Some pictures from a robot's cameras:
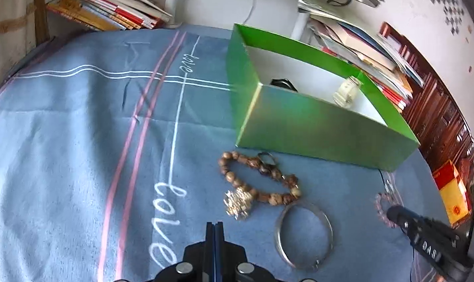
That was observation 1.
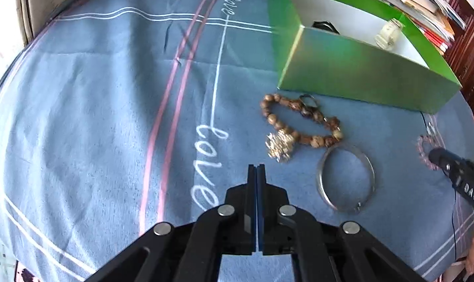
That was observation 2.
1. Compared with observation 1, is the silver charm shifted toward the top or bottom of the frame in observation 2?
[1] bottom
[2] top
[2] top
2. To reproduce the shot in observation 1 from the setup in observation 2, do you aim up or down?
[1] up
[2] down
[1] up
